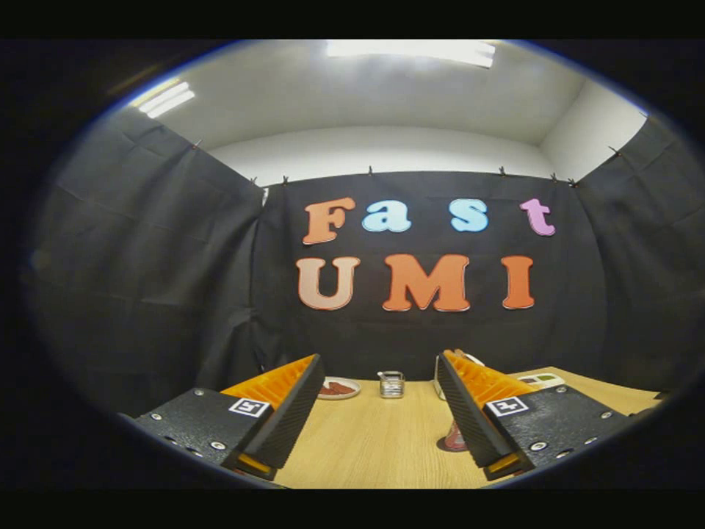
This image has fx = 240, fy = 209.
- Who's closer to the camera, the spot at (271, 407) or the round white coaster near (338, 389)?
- The spot at (271, 407).
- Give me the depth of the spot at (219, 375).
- Approx. 885 mm.
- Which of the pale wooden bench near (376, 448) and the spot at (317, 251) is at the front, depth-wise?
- The pale wooden bench near (376, 448).
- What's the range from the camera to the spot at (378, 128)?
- Approx. 1766 mm.
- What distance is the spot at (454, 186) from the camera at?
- Approx. 1122 mm.
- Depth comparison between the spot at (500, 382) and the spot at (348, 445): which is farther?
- The spot at (348, 445).
